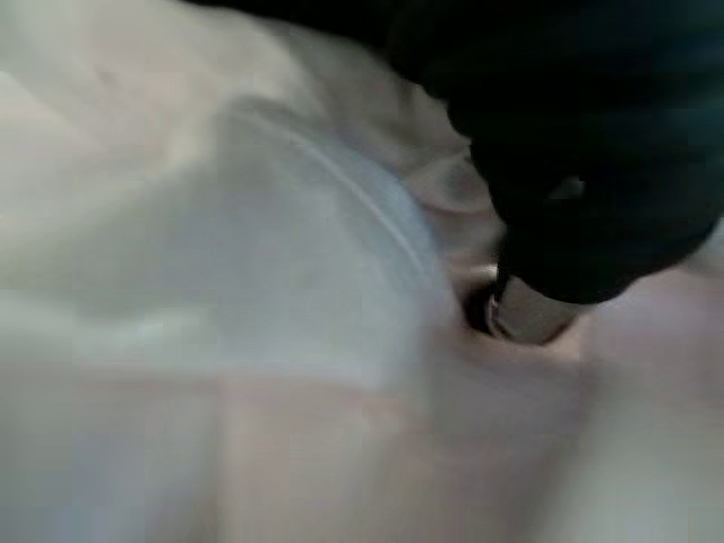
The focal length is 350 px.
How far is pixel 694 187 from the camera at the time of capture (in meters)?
0.097

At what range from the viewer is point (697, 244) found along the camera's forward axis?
0.367ft

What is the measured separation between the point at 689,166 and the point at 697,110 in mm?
28

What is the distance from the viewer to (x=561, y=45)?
64 millimetres

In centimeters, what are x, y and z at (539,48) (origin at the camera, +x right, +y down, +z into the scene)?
(3.3, -4.8, 6.9)

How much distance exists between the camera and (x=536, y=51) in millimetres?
71

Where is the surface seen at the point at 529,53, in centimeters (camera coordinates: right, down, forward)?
(3.5, -5.2, 7.7)

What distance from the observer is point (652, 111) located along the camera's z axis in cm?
8.2

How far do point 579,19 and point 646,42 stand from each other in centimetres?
1.2

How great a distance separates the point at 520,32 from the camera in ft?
0.223

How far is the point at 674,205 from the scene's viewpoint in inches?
3.92

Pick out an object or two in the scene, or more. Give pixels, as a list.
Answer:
- folds [227,284]

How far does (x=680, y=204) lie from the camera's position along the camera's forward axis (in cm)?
9.9
